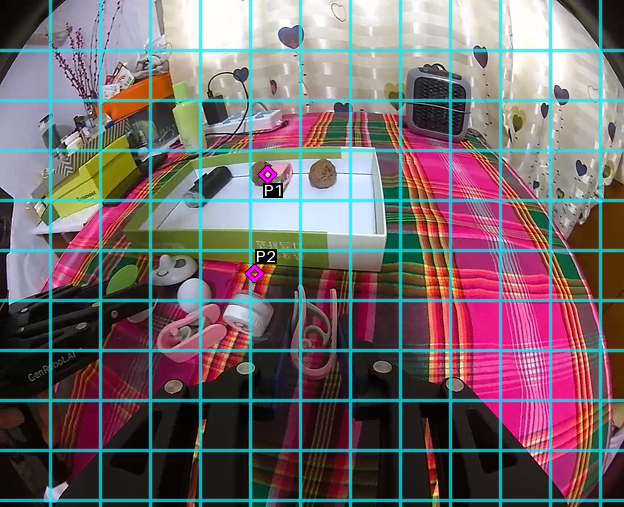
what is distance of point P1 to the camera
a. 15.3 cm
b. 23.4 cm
b.
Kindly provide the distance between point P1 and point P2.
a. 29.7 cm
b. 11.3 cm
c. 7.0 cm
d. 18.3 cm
b.
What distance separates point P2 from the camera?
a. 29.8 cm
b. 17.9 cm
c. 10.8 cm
b.
